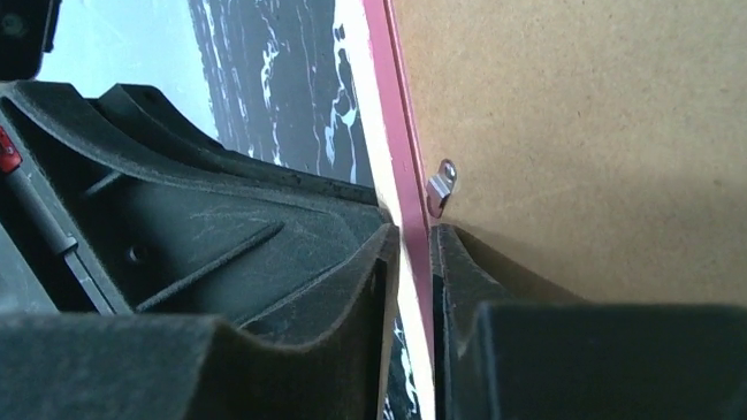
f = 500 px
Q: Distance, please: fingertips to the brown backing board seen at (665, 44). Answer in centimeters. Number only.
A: 9
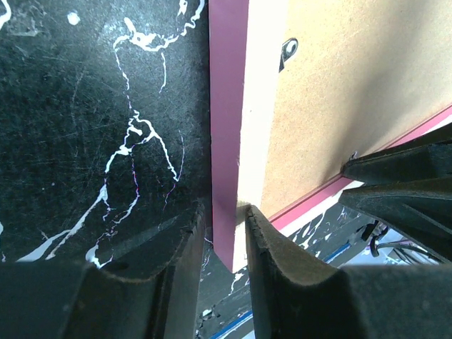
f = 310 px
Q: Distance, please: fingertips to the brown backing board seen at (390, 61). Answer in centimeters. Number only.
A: 12
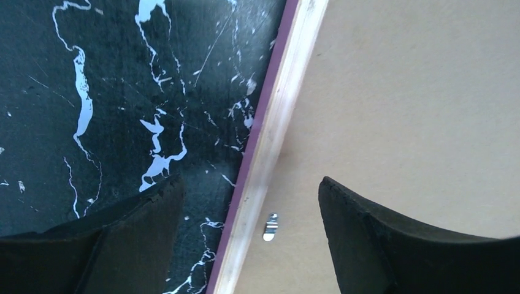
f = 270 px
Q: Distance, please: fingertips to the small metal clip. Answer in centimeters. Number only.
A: 7
